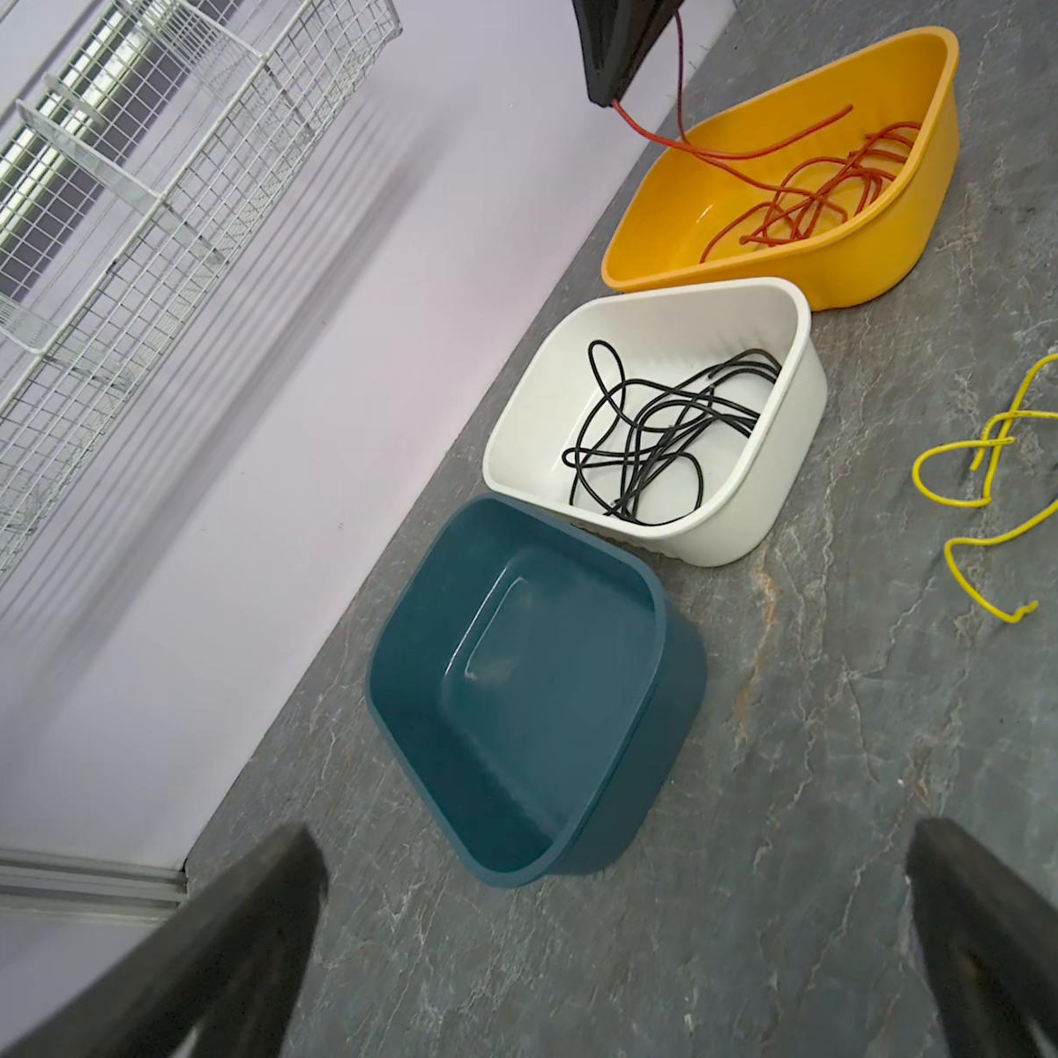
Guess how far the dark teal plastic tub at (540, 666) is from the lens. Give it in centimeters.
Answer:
Around 41.1 cm.
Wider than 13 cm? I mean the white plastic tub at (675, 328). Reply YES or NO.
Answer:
YES
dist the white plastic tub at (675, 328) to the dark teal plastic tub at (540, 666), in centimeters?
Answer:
roughly 24.4 cm
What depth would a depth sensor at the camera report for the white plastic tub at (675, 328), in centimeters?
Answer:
It's 43.0 cm away.
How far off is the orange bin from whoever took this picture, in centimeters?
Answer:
Close to 39.0 cm.
